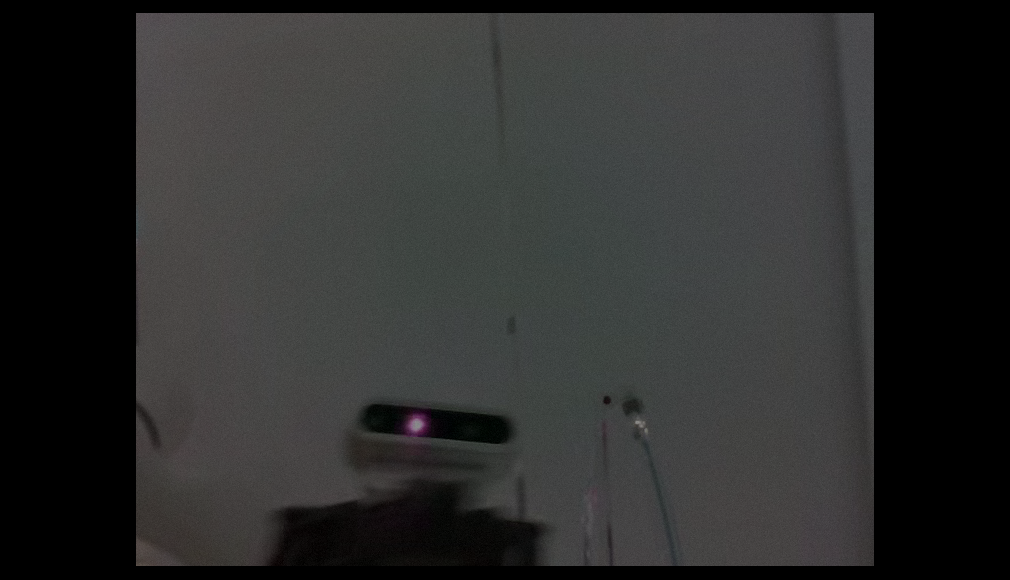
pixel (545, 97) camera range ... 74.1 cm.
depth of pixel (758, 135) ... 74.2 cm.
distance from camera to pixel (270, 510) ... 74.8 cm.
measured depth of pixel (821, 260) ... 74.7 cm.
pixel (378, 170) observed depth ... 75.5 cm.
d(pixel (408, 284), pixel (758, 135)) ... 40.3 cm.
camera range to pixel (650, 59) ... 73.3 cm.
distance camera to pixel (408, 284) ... 75.4 cm.
